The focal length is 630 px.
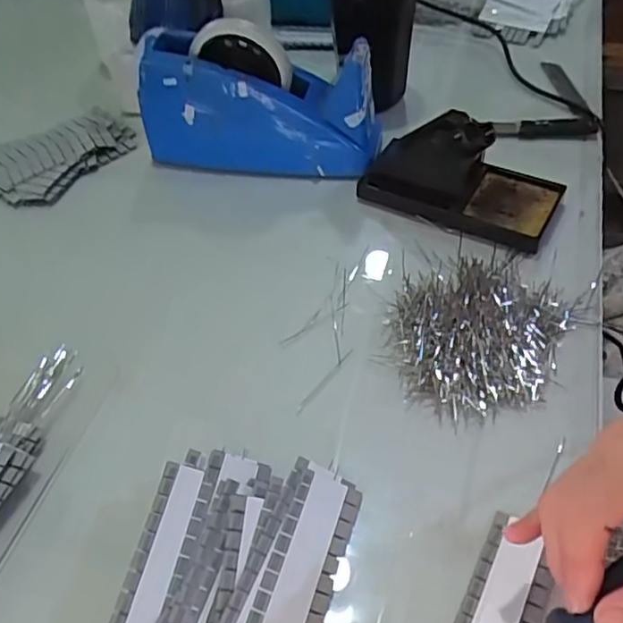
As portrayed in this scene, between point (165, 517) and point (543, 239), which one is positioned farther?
point (543, 239)

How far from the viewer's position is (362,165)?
568 millimetres

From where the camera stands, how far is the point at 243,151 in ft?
1.88

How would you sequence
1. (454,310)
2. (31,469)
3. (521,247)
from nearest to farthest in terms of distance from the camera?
(31,469) < (454,310) < (521,247)

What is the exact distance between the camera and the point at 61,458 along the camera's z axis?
414mm

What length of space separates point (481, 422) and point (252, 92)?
1.069 ft

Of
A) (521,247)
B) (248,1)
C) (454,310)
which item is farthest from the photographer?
(248,1)

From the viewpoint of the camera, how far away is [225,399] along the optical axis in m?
0.45

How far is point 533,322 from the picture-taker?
0.46 meters

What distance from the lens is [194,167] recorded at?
1.945 ft

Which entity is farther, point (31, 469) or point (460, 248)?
point (460, 248)

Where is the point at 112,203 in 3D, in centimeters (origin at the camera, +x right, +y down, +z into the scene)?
(-17.8, -9.7, 56.9)

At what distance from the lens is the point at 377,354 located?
0.45 m

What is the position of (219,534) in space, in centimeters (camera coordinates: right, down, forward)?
(-5.2, 12.5, 35.4)

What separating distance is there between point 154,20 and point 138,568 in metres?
0.48

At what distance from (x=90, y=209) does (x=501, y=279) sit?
358 mm

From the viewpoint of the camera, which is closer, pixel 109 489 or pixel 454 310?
pixel 109 489

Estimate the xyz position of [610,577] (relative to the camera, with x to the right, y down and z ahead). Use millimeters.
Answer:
(120, 107, 253)

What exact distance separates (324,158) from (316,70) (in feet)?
0.54

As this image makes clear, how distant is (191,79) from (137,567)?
384 mm

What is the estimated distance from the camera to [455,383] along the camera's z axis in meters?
0.42

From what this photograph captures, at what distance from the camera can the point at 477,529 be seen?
0.37m

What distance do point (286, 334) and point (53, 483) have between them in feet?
0.61
